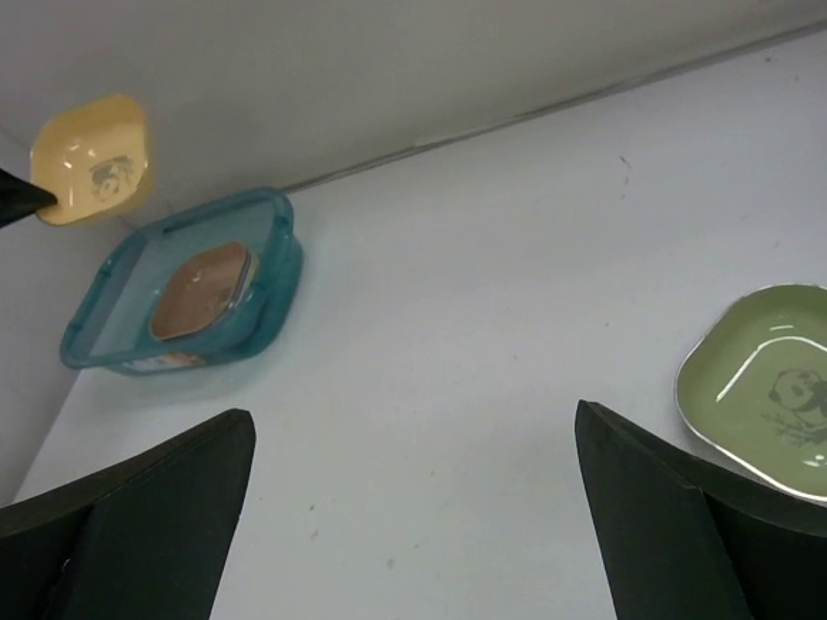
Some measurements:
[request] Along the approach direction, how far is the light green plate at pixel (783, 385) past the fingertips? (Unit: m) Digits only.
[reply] 0.15
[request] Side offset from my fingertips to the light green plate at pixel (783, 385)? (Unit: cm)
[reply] right by 26
